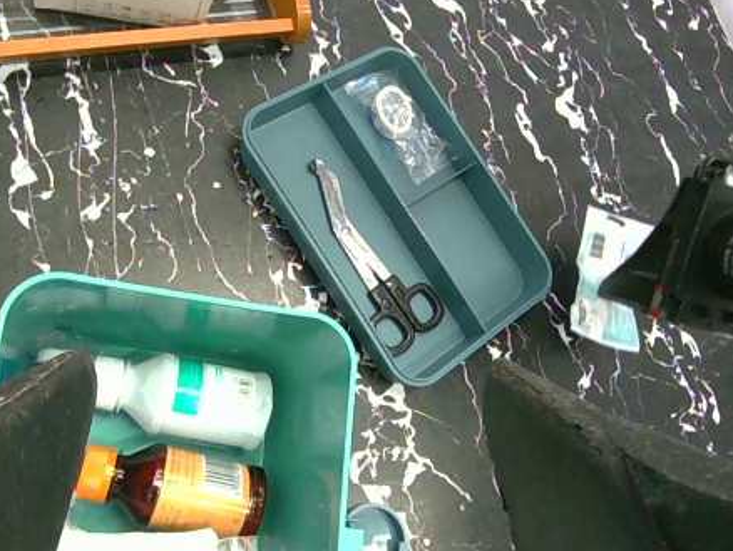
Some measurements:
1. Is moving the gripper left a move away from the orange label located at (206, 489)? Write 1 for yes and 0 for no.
0
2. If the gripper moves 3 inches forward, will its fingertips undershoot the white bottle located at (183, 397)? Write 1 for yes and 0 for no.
1
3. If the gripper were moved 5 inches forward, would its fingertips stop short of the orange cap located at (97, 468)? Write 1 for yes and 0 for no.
0
